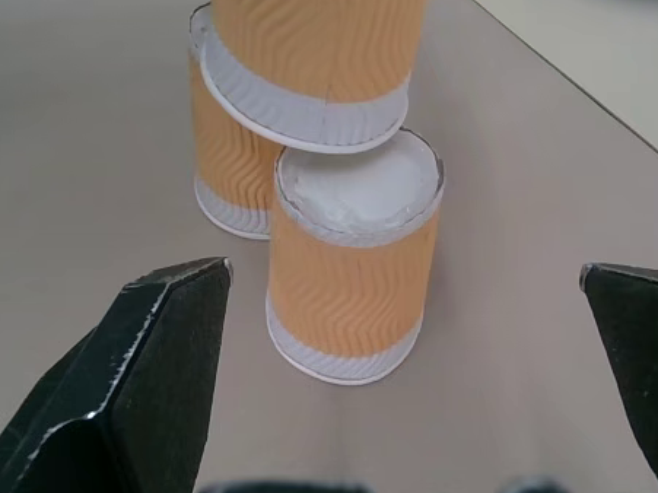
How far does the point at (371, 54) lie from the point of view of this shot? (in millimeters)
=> 167 mm
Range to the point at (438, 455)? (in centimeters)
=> 21.3 cm
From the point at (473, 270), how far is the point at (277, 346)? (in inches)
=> 3.8 in
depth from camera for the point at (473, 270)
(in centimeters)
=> 26.4 cm
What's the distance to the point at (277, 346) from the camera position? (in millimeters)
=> 235 mm
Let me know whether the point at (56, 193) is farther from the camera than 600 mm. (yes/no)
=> no
